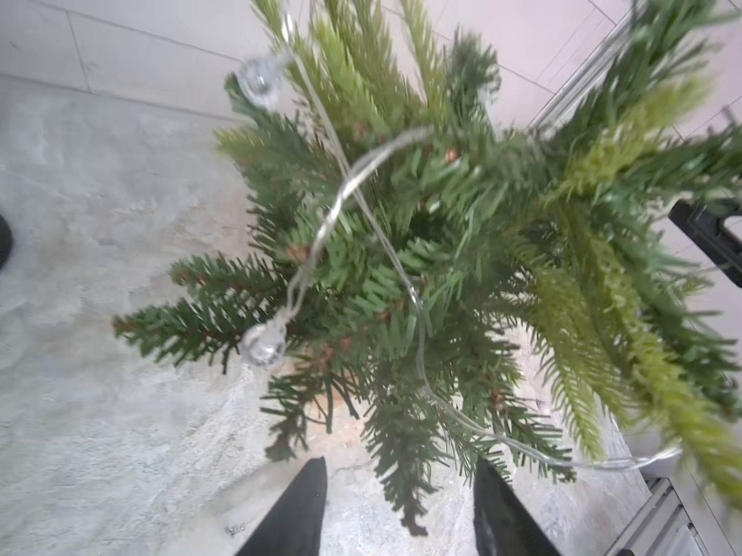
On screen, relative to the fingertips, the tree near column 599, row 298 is higher.
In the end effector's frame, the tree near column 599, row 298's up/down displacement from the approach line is 0.033 m up.
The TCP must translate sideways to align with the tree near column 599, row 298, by 0.076 m to the right.
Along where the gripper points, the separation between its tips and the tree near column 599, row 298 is 0.042 m.
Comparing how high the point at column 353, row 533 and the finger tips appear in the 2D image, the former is lower.
